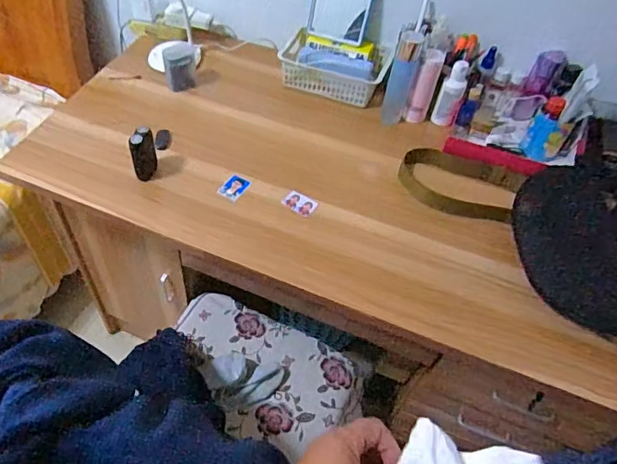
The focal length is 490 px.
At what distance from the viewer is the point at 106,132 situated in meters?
0.965

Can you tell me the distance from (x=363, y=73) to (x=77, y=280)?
106.8 centimetres

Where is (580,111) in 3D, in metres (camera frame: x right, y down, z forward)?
(0.462, -0.205, 0.920)

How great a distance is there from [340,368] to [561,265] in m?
0.452

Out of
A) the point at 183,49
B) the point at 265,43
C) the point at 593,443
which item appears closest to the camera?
the point at 593,443

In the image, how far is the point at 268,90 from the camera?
1189 millimetres

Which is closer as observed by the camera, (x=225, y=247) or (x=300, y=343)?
(x=225, y=247)

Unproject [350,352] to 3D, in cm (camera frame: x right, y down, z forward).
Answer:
(8.7, 26.0, 106.3)

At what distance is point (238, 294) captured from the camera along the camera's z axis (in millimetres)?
1108

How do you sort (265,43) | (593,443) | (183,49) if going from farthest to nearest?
(265,43), (183,49), (593,443)

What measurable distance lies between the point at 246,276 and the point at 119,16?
2.333ft

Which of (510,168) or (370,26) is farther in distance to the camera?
(370,26)

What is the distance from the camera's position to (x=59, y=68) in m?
1.276

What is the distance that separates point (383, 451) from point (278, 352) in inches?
25.54

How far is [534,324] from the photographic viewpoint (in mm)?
799

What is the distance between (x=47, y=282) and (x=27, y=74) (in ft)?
1.954

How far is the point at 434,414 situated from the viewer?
106.5 centimetres

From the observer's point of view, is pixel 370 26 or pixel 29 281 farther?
pixel 29 281

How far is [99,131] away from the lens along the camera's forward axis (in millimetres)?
957

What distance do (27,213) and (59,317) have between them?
395 mm

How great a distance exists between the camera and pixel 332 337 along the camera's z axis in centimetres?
107.8

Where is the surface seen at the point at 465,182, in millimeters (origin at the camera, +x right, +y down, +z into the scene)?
(276, -87, 924)

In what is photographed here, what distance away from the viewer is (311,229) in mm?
895
